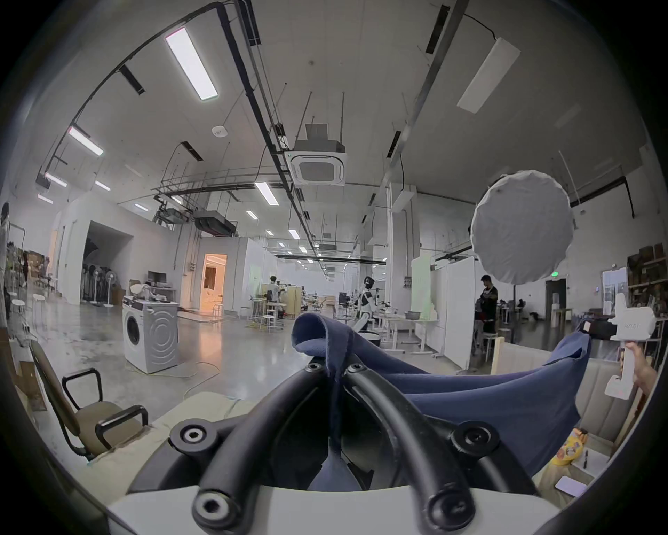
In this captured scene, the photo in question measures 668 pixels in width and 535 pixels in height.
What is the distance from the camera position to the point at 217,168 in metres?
5.497

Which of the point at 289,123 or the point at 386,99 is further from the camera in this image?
the point at 289,123

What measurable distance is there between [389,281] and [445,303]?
2.733m

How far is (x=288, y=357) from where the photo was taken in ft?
10.628

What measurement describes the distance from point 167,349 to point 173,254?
5.787 m

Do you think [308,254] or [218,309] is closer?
[218,309]

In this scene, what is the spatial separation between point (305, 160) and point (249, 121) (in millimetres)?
2662

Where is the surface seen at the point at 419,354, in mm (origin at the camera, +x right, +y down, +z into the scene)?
(1715, 1751, 3553)

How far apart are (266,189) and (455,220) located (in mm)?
6826

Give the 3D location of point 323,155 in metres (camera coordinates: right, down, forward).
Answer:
(-0.176, -1.781, 2.805)

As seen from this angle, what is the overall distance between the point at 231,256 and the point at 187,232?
204.2cm

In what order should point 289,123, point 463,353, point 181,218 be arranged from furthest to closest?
point 181,218
point 289,123
point 463,353

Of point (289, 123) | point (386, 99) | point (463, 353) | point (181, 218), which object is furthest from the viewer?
point (181, 218)

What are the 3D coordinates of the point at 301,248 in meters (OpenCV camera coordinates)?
(-1.281, -0.767, 7.669)

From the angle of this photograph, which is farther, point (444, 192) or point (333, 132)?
point (444, 192)

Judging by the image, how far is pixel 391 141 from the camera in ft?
14.613

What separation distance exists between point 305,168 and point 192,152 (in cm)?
470.7

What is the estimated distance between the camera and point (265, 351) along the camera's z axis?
340.1cm

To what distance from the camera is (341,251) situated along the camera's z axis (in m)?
7.845

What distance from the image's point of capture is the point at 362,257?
24.668 feet

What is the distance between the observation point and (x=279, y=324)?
5870mm

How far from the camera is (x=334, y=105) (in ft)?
11.362

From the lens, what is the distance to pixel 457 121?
10.559 ft
